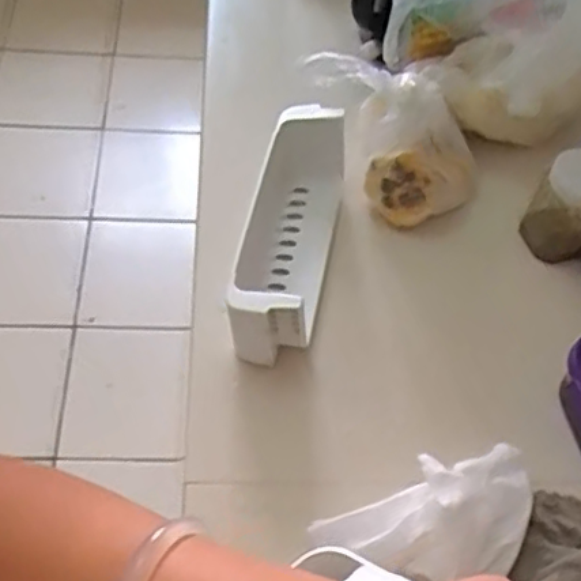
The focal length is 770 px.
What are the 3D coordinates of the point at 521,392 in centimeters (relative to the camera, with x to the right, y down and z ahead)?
(22.7, 10.0, 75.4)

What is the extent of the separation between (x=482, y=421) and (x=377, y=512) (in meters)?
0.18

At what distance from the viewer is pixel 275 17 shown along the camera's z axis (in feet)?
3.63

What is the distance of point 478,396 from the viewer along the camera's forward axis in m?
0.76

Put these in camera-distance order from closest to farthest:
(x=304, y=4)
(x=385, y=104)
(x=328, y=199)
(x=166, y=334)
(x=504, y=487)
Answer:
(x=504, y=487), (x=385, y=104), (x=328, y=199), (x=304, y=4), (x=166, y=334)

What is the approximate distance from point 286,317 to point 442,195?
262 mm

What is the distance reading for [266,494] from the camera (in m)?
0.67

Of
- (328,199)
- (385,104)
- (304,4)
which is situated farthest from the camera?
(304,4)

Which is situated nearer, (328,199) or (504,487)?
(504,487)

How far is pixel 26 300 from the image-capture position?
1639 mm

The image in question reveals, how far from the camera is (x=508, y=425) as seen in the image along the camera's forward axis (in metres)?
0.74

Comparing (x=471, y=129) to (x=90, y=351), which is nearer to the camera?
(x=471, y=129)

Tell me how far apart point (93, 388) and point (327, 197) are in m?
1.04

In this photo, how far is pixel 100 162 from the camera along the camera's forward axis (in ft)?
6.46

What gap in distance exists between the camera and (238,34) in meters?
1.08

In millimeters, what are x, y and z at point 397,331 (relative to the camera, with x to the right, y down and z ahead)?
(109, 41, 780)

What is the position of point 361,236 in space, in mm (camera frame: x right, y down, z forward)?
(76, -58, 827)

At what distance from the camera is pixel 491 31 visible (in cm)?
92.0

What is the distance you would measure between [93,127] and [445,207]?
54.22 inches

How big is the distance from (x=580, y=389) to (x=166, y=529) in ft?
1.56

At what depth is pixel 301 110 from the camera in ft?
2.71

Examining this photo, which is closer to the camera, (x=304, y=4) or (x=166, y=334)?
(x=304, y=4)

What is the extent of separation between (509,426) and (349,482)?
17.8cm
